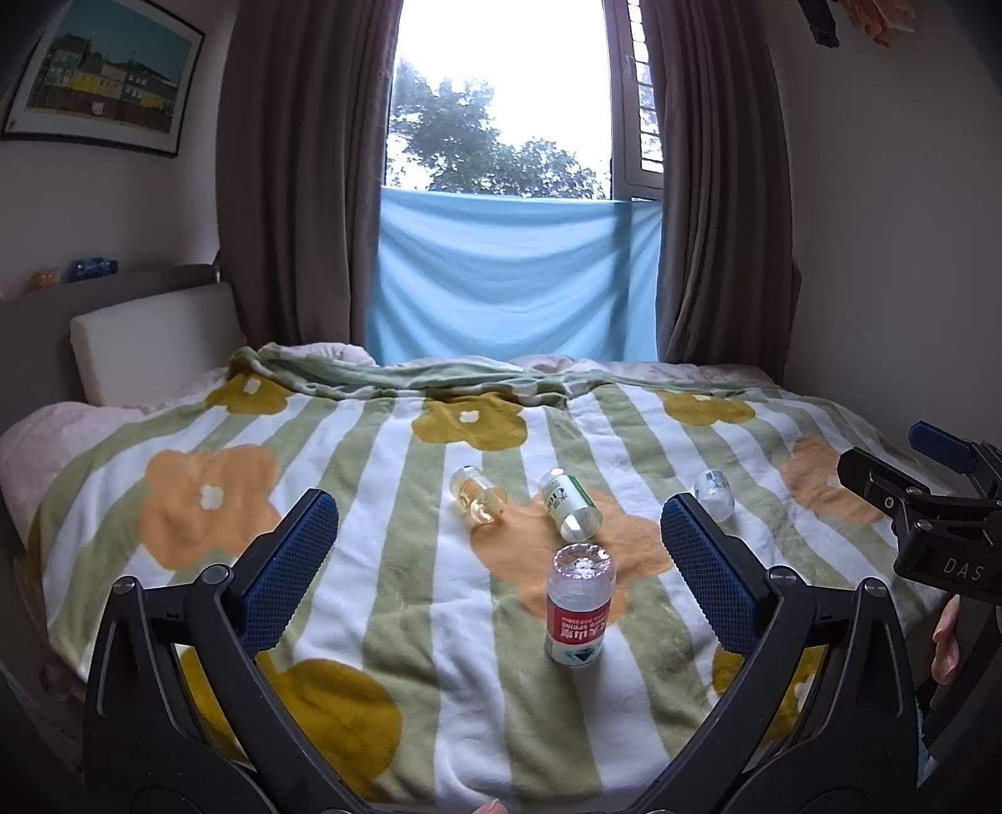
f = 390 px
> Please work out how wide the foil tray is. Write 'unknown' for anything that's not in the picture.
unknown
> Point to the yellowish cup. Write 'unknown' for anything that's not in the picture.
(477, 495)
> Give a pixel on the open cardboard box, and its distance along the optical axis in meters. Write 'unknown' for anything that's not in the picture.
unknown
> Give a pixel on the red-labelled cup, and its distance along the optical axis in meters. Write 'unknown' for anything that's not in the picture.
(579, 605), 0.290 m
